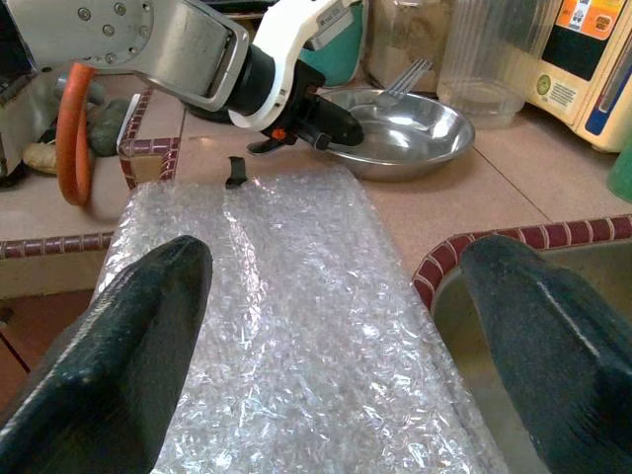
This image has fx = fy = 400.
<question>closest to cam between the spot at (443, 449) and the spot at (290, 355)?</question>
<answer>spot at (443, 449)</answer>
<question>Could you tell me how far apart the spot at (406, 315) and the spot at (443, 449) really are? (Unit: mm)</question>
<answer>67</answer>
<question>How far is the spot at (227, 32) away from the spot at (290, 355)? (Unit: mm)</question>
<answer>205</answer>
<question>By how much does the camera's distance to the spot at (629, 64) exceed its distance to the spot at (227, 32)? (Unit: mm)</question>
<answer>56</answer>
